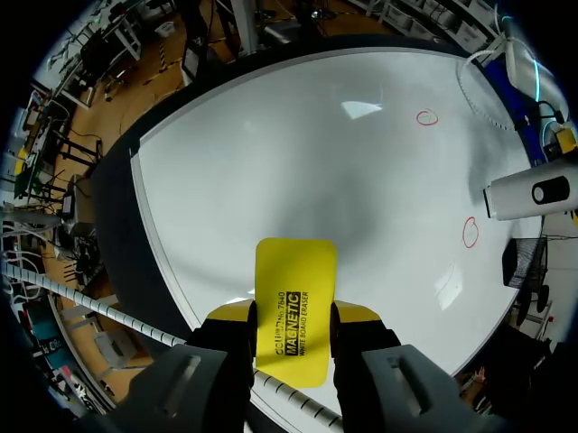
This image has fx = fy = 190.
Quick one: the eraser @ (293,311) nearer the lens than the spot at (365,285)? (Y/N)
Y.

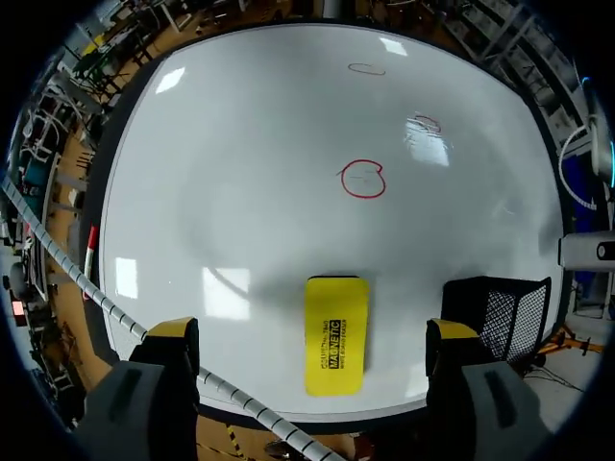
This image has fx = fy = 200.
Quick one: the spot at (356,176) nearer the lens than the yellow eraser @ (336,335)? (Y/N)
N.

